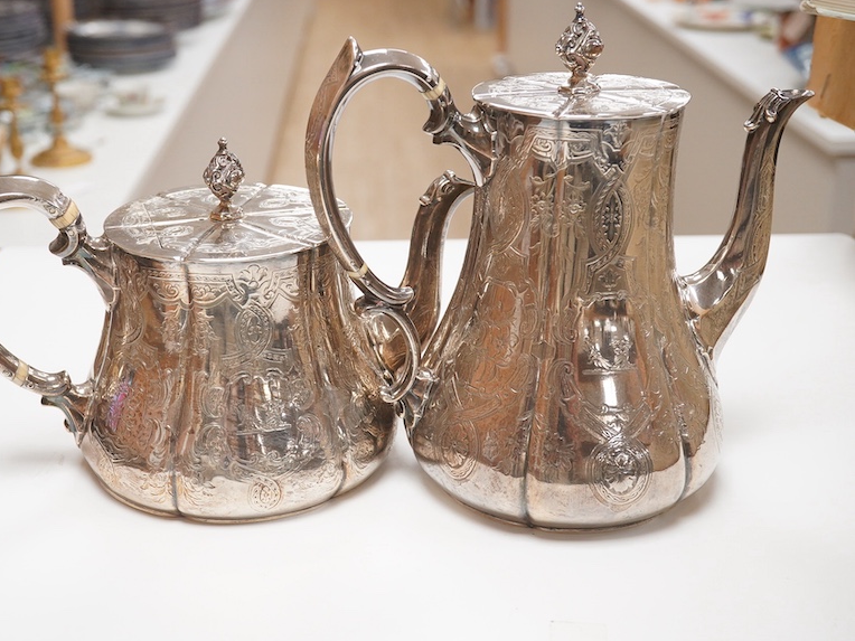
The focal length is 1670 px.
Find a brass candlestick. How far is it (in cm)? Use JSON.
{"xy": [57, 121], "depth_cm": 198.8}
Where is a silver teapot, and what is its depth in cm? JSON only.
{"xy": [561, 286], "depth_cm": 84.5}
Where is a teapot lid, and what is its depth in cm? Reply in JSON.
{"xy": [218, 219], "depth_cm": 87.9}
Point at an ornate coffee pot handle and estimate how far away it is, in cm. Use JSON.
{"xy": [63, 246], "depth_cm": 87.1}
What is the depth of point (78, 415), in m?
0.912
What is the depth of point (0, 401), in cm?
104.2
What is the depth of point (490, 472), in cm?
85.8
